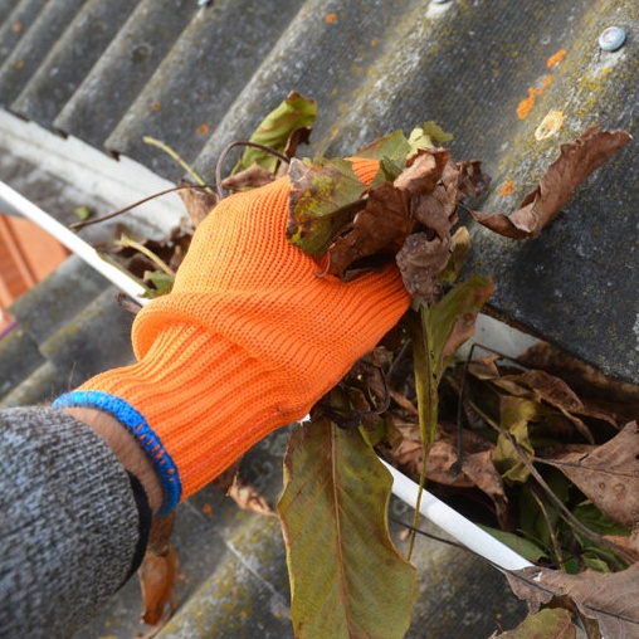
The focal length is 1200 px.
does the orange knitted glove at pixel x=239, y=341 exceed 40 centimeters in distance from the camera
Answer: yep
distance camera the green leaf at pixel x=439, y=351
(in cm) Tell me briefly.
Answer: Estimated at 62.6 centimeters.
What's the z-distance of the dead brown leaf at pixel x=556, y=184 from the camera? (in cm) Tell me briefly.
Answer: Somewhere near 60.3 centimeters.
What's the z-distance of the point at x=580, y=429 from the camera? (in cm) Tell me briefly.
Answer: Depth: 65.9 centimeters.
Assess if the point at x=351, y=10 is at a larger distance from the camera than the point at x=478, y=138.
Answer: yep
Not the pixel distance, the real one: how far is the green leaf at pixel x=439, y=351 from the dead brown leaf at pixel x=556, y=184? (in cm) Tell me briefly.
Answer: Looks like 10.5 centimeters.
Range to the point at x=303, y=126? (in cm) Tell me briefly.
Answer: Close to 75.2 centimeters.
